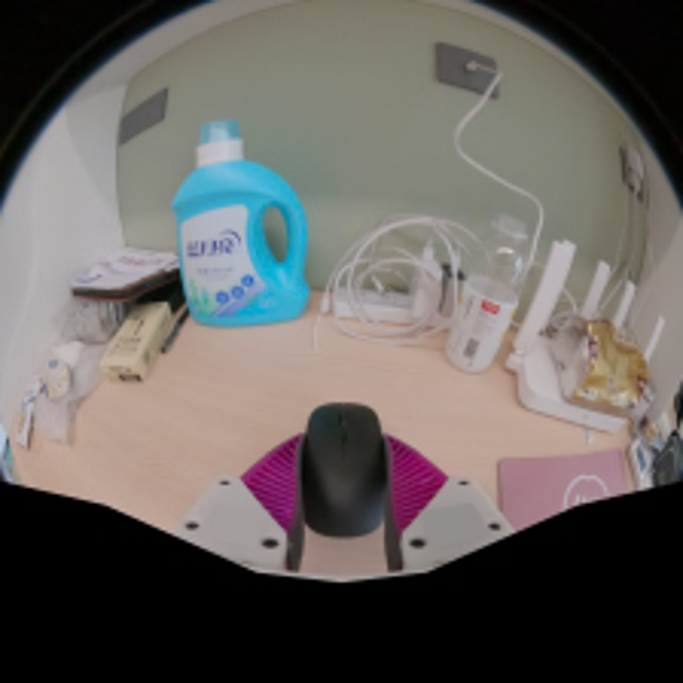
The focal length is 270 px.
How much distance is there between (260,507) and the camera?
8.1cm

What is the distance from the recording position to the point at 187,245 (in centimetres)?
27.5

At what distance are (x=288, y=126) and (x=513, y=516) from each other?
20.69 inches

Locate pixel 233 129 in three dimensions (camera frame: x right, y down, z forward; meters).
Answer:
(-0.127, -0.246, 0.214)

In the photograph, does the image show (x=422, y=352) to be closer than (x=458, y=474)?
No

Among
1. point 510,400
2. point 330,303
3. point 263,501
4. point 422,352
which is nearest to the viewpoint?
point 263,501

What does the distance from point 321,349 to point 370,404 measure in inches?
3.86

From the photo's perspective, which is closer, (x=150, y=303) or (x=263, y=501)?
(x=263, y=501)

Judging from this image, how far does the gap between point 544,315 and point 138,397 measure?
480 mm

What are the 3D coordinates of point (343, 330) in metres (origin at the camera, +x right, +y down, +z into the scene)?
(0.001, -0.013, 0.356)

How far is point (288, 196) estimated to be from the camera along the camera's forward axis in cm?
27.7

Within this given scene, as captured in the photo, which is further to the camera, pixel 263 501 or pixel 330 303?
pixel 330 303

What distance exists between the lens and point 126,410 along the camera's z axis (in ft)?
0.74

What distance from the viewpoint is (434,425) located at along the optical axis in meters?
0.24

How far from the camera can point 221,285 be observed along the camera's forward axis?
12.16 inches

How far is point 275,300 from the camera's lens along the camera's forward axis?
1.120 ft

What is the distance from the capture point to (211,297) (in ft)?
1.04

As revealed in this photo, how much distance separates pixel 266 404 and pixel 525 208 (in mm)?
424

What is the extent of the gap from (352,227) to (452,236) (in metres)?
0.14

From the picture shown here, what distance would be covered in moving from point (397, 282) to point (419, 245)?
67mm

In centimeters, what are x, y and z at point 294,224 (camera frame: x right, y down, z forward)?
(-5.9, -14.3, 30.3)

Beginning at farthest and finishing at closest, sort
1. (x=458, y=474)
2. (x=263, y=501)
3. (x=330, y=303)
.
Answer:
(x=330, y=303) → (x=458, y=474) → (x=263, y=501)

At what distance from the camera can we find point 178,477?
0.18 meters
